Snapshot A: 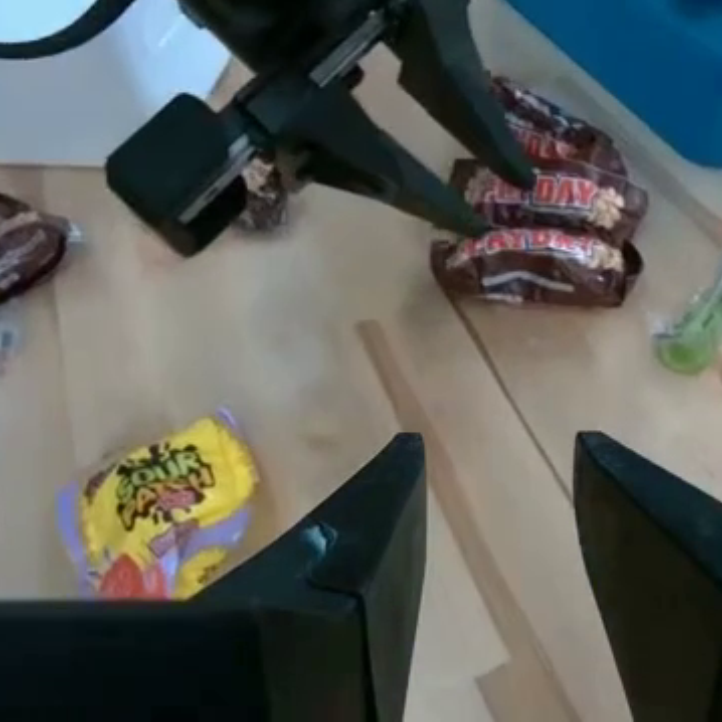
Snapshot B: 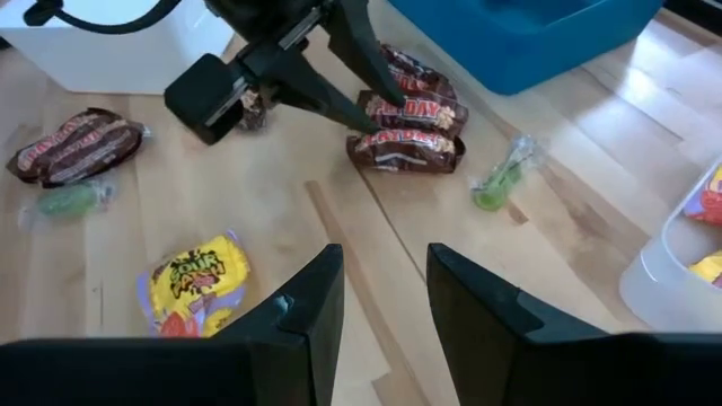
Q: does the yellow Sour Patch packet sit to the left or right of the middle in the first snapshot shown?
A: left
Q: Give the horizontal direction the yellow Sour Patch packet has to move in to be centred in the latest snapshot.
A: right
